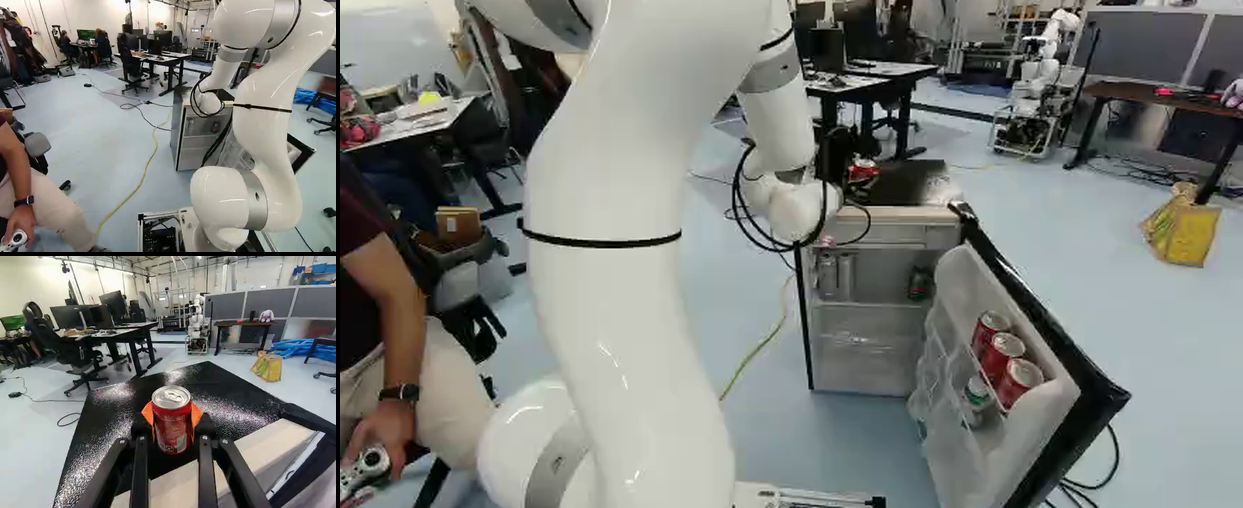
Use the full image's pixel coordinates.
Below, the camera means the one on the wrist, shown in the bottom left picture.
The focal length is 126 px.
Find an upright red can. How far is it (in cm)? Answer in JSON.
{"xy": [172, 426], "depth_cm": 16.7}
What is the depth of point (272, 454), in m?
0.195
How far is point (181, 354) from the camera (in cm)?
311.7
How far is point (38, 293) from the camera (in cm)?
386.6
